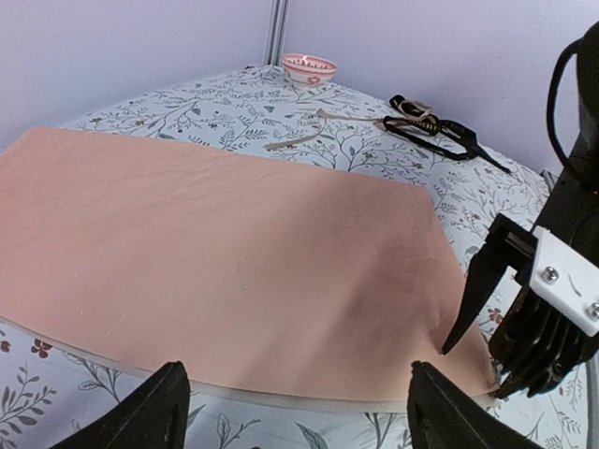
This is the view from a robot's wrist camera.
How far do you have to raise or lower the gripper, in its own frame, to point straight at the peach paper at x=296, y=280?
Down: 5 centimeters.

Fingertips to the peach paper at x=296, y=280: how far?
About 14 centimeters.

